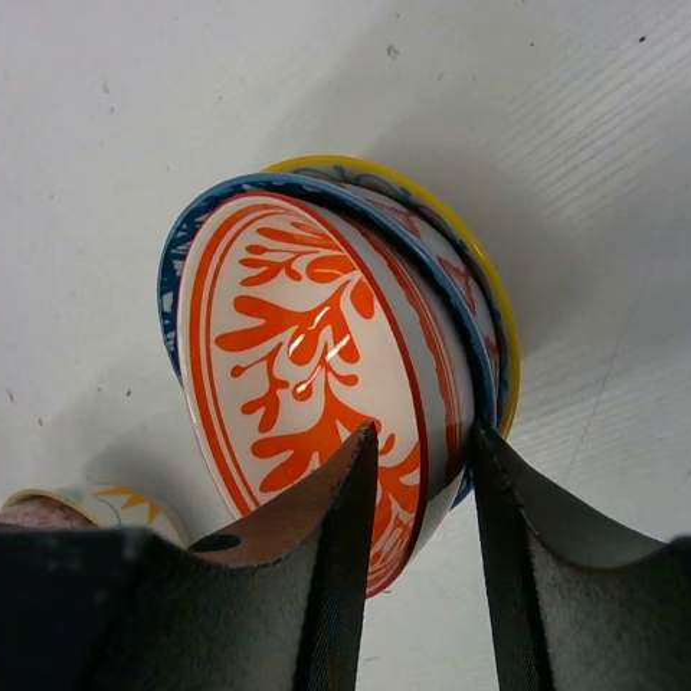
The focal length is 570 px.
left or right to line up w/ the blue bowl seen at (313,190)? Use a full sentence.
In the photo, the blue bowl seen at (313,190) is found to the left of the gripper.

is the yellow-rimmed bowl seen at (336,169) more right than the gripper fingers
Write 1 for yes and 0 for no.
0

In the direction the fingers point, how far is the yellow-rimmed bowl seen at (336,169) ahead of the jaws? Use a full sentence.
Ignoring sideways offset, the yellow-rimmed bowl seen at (336,169) is ahead of the fingertips along the gripper's axis by 2.3 in.

